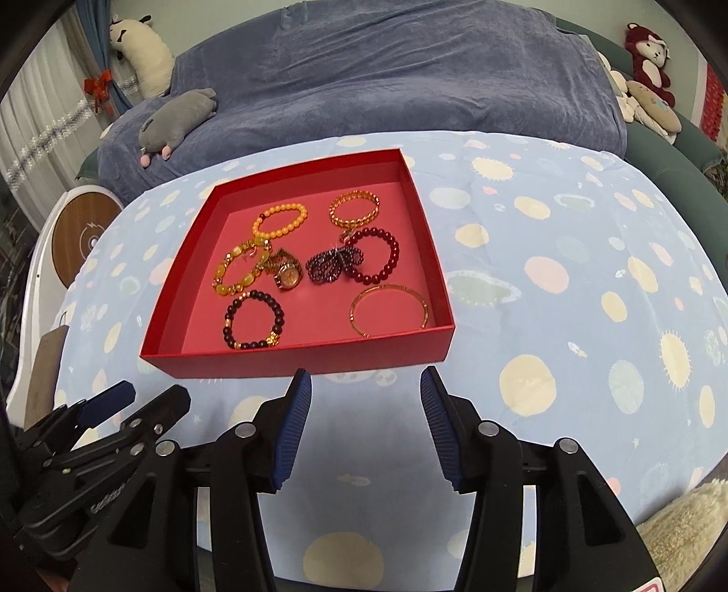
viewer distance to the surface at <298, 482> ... 16 centimeters
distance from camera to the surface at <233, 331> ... 23 centimeters
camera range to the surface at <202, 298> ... 26 centimeters
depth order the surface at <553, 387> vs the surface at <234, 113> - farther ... the surface at <234, 113>
